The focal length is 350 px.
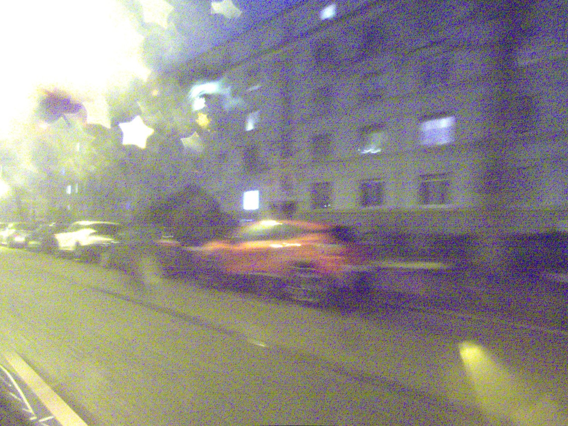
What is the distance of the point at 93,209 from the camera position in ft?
159

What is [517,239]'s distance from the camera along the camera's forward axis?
894cm

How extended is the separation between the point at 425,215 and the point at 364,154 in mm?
5120

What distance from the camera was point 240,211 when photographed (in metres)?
27.6

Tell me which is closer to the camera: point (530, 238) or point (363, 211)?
point (530, 238)

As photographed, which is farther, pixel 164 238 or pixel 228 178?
pixel 228 178

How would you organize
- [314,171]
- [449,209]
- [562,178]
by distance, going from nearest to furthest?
[562,178]
[449,209]
[314,171]

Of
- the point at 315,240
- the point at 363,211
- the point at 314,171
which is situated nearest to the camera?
the point at 315,240

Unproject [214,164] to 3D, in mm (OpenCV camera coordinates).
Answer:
(-5858, -3974, 30175)

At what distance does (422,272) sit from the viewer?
10.2 metres

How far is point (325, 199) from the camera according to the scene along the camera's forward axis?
73.2 ft

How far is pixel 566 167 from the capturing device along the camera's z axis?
546 inches

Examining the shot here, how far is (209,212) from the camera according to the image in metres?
23.3

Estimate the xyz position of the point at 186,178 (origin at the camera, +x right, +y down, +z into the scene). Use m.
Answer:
(-8.90, -3.09, 33.00)

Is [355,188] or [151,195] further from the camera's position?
[151,195]

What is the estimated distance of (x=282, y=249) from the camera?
6.85 m

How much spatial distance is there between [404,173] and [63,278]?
15.6 m

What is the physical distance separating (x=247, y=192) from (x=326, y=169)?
319 inches

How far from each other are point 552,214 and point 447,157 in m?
5.02

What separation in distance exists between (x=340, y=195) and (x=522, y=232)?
1261cm

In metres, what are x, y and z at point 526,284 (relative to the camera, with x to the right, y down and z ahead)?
(5.51, 1.57, 7.82)

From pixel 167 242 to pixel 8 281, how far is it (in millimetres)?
3729

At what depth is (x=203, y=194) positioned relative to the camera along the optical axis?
23467mm
